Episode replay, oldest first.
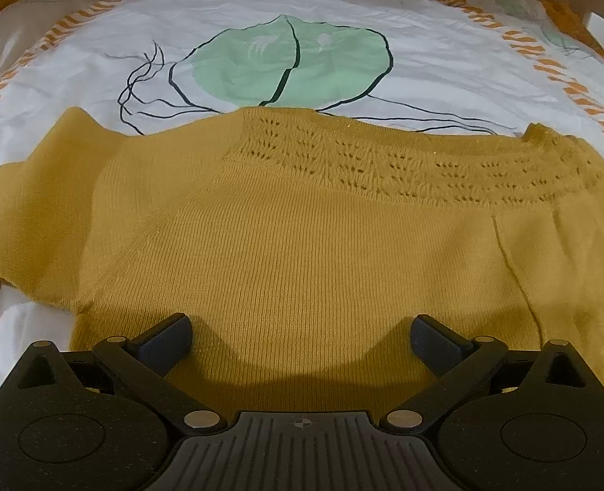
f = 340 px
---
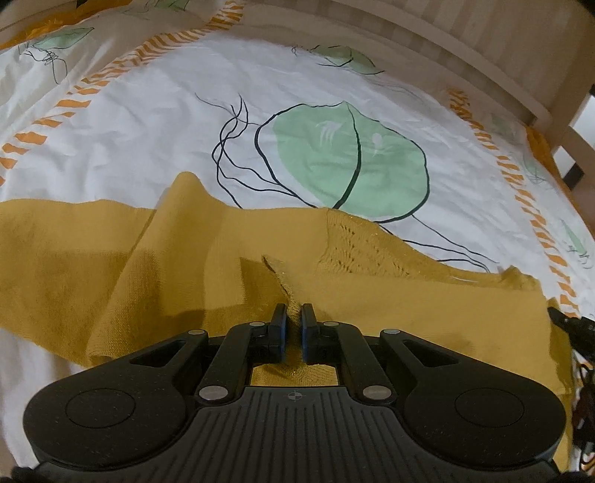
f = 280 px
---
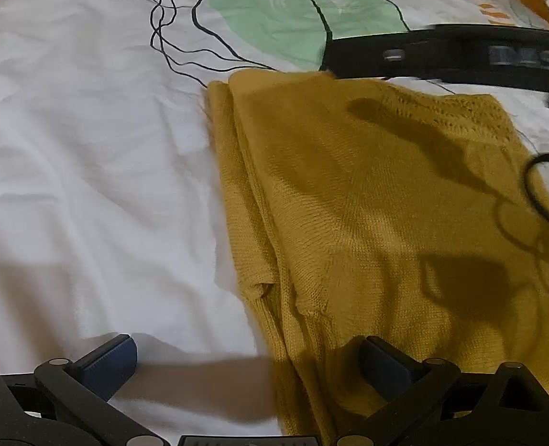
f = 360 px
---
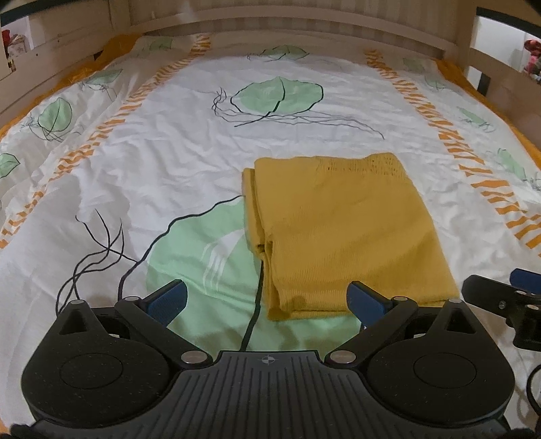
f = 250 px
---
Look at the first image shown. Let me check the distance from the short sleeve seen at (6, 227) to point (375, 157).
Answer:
Between the short sleeve seen at (6, 227) and point (375, 157), the distance is 19.7cm.
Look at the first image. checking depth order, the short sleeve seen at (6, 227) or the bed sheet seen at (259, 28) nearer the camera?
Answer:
Out of the short sleeve seen at (6, 227) and the bed sheet seen at (259, 28), closest to the camera is the short sleeve.
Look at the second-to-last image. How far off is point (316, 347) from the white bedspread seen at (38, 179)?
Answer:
The actual distance between the white bedspread seen at (38, 179) and point (316, 347) is close to 15.9cm.
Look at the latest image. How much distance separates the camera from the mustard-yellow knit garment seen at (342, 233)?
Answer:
Seen from the camera, the mustard-yellow knit garment seen at (342, 233) lies at a depth of 26.1cm.
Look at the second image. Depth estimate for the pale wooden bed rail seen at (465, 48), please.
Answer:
The pale wooden bed rail seen at (465, 48) is at a depth of 66.4cm.
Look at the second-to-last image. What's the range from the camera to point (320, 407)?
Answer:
From the lens, point (320, 407) is about 12.2cm away.
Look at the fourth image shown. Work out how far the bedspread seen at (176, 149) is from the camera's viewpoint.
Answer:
The camera's distance to the bedspread seen at (176, 149) comes out to 39.8cm.
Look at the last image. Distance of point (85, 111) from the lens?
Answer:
Along the camera's viewing axis, point (85, 111) is 52.9cm out.
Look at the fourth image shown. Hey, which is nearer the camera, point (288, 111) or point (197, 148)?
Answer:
Looking at point (288, 111) and point (197, 148), what sits nearer the lens is point (197, 148).
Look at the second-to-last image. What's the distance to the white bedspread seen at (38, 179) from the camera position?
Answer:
In camera coordinates, the white bedspread seen at (38, 179) has a depth of 15.6cm.
